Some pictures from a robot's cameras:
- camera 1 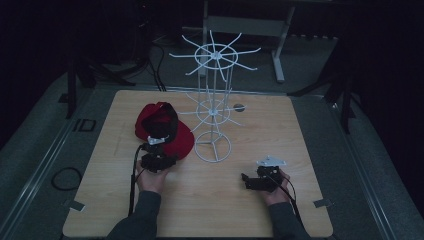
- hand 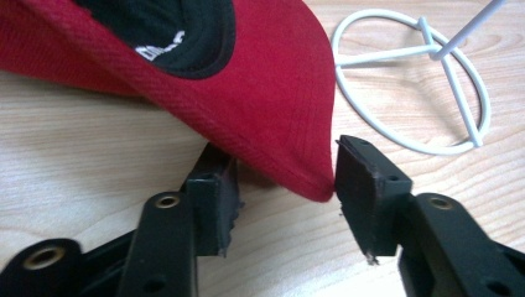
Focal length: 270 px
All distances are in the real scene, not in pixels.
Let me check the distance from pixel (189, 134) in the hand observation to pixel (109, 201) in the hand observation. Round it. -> ~5 cm
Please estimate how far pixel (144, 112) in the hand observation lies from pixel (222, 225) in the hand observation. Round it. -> ~10 cm
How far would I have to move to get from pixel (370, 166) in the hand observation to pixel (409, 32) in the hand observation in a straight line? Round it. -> ~21 cm
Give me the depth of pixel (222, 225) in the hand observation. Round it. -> ~8 cm
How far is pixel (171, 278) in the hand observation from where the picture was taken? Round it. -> ~5 cm
